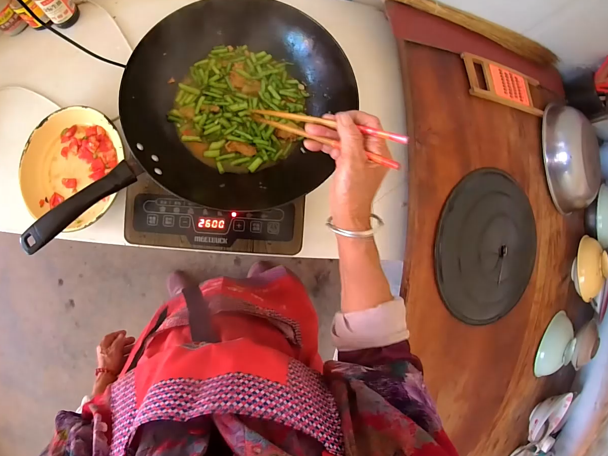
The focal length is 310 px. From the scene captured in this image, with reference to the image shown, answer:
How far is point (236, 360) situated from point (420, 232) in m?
0.392

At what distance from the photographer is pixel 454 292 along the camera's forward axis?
52.3cm

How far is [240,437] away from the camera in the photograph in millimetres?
174

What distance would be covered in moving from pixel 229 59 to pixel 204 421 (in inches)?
18.74

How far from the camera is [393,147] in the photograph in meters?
0.587

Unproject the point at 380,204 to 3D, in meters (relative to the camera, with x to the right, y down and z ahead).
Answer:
(0.150, -0.045, 0.596)

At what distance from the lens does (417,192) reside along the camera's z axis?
52.4 cm

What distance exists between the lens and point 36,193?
0.419m

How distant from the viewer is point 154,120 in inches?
14.71

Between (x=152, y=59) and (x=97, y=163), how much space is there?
0.726 ft

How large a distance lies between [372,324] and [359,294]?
0.118 feet

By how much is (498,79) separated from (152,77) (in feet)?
2.249

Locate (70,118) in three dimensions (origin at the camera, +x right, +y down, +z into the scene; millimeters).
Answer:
(-430, -211, 438)

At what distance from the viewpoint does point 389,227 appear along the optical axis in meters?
0.598

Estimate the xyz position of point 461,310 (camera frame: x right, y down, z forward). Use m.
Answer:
(0.313, 0.155, 0.531)

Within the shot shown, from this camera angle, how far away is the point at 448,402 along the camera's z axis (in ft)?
1.786

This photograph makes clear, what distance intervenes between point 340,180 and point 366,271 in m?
0.097

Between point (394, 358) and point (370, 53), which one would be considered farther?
point (370, 53)

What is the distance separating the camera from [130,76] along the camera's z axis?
0.337 m
